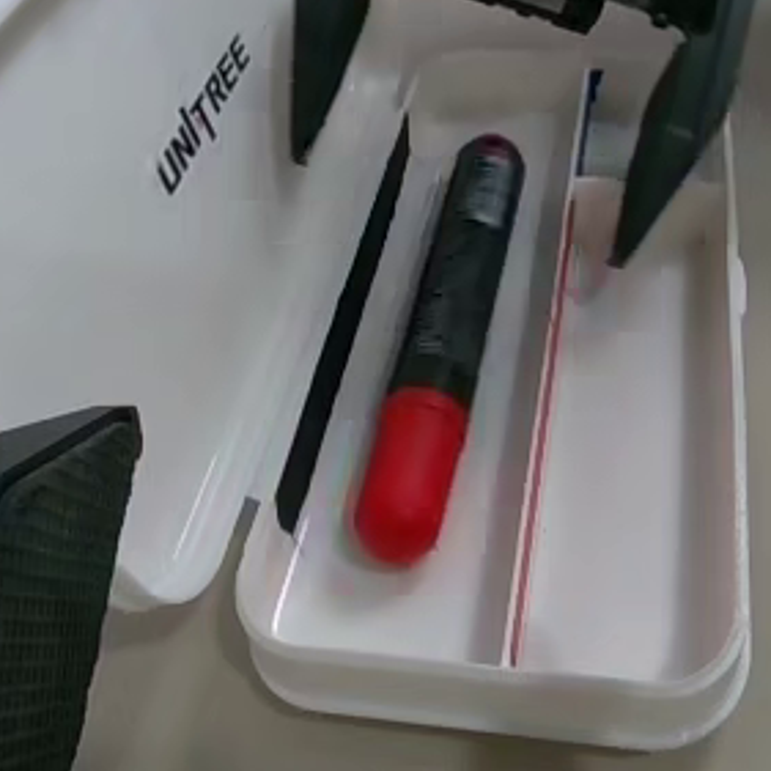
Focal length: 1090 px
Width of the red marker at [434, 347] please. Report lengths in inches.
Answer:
Somewhere near 0.7 inches.
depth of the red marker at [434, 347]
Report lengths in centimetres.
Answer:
Around 22.9 centimetres.
